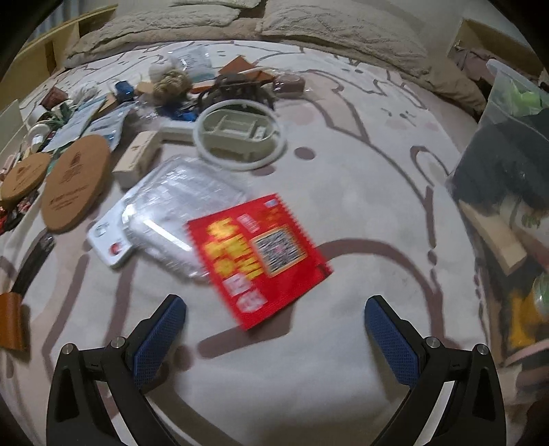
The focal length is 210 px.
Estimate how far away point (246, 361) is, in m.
0.094
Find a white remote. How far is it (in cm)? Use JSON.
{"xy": [110, 243], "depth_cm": 10.8}
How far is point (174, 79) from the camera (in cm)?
18.8
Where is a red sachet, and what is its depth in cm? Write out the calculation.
Pixel: (256, 253)
Opposite edges: (229, 208), (289, 304)
Size in the image = sqrt((289 - 229)^2 + (304 - 208)^2) = 113 px
Physical size ≈ 6.4 cm
Distance = focal length * physical size / size in the image = 210 * 6.4 / 113 = 11.9 cm
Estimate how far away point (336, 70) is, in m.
0.363
